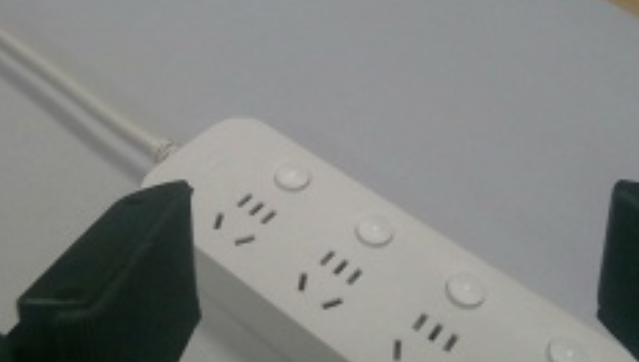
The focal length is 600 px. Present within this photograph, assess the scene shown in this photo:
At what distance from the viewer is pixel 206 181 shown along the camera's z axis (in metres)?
0.242

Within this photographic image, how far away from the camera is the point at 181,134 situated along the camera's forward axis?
0.300 meters

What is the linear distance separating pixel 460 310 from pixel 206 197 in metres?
0.106

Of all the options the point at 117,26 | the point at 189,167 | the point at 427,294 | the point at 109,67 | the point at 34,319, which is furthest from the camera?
the point at 117,26

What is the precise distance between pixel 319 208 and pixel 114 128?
4.25 inches

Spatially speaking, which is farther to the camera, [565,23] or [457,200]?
[565,23]

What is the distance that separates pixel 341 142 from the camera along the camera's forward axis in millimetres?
306

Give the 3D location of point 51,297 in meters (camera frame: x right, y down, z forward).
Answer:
(-0.030, 0.013, 0.067)

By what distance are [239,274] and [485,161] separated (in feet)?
0.501

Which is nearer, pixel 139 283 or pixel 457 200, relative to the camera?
pixel 139 283

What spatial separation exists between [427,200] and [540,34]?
0.169 m

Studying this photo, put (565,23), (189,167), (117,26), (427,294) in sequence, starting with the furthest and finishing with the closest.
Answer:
1. (565,23)
2. (117,26)
3. (189,167)
4. (427,294)

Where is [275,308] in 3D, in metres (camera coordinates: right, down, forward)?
(-0.015, 0.044, 0.210)

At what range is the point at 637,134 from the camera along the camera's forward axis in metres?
0.333

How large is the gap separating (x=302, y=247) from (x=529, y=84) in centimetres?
19.9

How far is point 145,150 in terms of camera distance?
11.41 inches

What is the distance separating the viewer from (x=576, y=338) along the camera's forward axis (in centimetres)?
21.2

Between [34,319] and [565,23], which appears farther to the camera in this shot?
[565,23]

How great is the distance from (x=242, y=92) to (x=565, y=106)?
184mm

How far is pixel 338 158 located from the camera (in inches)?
11.75

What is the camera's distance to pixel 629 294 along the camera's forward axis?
9.2 centimetres

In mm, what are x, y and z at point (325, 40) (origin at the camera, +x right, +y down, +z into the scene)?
(4, -84, 359)

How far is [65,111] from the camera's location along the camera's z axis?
0.303m
